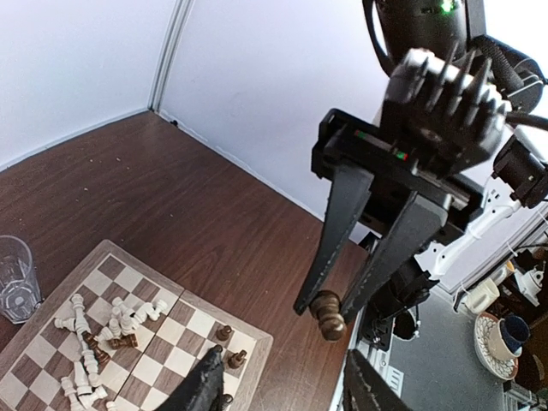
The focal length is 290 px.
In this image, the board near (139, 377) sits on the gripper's left.
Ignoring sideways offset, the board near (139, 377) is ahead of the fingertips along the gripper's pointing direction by 4.0 inches.
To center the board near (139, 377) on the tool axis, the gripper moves 6.5 inches to the left and 7.6 inches down.
